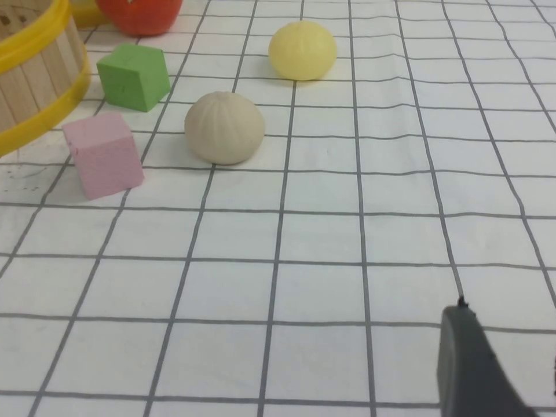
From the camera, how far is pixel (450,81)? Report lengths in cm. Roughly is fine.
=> Somewhere near 43 centimetres.
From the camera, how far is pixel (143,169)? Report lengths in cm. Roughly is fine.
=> Somewhere near 35 centimetres.
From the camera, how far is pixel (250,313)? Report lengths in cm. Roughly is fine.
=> Somewhere near 26 centimetres.
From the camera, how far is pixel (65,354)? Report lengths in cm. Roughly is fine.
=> Somewhere near 25 centimetres.
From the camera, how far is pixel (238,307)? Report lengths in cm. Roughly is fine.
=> Somewhere near 27 centimetres.
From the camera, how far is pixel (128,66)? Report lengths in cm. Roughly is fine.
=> Somewhere near 39 centimetres.
